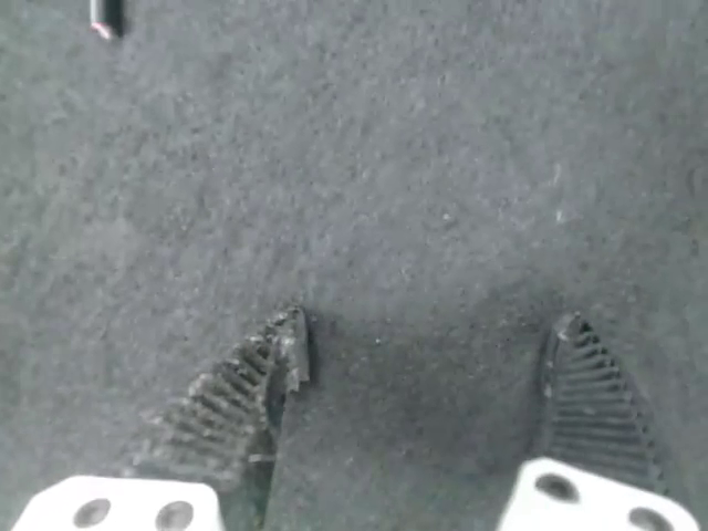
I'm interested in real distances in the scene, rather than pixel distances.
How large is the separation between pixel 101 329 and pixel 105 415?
0.023m

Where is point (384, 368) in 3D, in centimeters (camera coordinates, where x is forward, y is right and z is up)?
(12.9, 0.9, -2.8)

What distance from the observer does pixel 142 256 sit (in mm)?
121

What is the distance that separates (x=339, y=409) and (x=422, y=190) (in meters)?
0.060

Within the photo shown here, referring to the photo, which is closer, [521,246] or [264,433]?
[264,433]

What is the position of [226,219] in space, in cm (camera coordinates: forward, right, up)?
(12.0, -2.9, 1.0)

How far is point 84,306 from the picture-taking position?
12.3cm

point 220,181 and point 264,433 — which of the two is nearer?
point 264,433

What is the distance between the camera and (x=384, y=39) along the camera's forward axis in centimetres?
11.3

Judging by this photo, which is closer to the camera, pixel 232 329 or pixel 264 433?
pixel 264 433

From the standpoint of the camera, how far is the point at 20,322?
0.122 m

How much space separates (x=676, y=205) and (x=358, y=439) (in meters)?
0.097

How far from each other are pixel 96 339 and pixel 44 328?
0.012 m

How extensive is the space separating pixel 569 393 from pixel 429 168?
5.7cm

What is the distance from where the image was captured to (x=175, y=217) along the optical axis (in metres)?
0.119

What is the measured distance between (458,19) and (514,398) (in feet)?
0.306

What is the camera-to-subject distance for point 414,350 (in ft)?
0.421

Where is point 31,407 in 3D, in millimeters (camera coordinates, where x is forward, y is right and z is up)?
(125, -79, -37)

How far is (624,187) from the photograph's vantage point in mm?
119

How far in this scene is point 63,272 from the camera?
0.398 feet

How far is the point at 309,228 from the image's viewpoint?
0.389 feet
